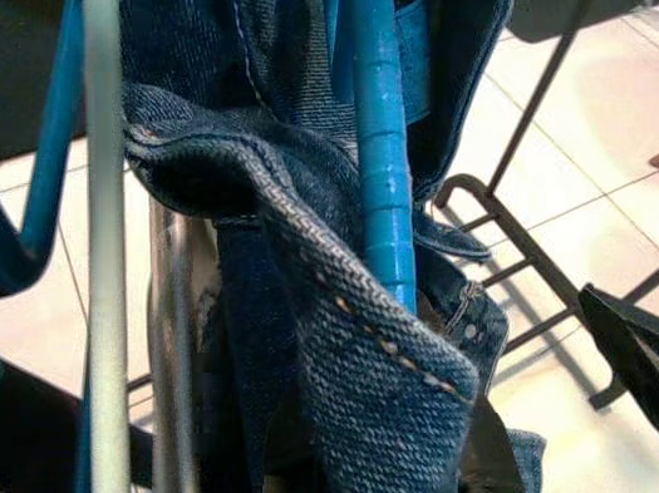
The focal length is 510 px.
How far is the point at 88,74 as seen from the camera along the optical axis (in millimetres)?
79

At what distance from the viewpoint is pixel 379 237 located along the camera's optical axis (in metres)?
0.078

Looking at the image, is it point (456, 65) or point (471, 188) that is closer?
point (456, 65)

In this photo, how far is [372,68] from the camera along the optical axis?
0.088 meters

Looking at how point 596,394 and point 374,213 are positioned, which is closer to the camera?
point 374,213

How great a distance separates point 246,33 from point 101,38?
5.7 cm

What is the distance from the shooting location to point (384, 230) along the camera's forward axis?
0.079 m

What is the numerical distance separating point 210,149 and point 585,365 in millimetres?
909

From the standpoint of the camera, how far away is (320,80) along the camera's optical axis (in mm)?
132

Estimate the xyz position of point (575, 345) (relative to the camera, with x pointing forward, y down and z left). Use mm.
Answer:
(858, 167, -413)

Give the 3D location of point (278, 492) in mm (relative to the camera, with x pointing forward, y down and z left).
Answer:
(63, 31, 6)

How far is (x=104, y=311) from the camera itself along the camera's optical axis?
0.245 feet

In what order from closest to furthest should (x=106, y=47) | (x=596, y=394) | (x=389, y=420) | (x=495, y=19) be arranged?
(x=389, y=420), (x=106, y=47), (x=495, y=19), (x=596, y=394)

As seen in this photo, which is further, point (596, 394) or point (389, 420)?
point (596, 394)

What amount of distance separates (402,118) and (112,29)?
49 millimetres

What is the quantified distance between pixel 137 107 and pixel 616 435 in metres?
0.898

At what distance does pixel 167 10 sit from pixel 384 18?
56 mm

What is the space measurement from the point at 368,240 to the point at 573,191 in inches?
42.54

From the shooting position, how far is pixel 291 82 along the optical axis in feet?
0.440

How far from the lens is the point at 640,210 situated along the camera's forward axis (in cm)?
102.6

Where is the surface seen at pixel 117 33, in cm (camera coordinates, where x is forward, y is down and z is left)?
(8.1, -3.4, 3.4)

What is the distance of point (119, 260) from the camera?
0.078 metres

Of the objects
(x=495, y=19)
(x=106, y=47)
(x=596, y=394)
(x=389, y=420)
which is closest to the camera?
(x=389, y=420)
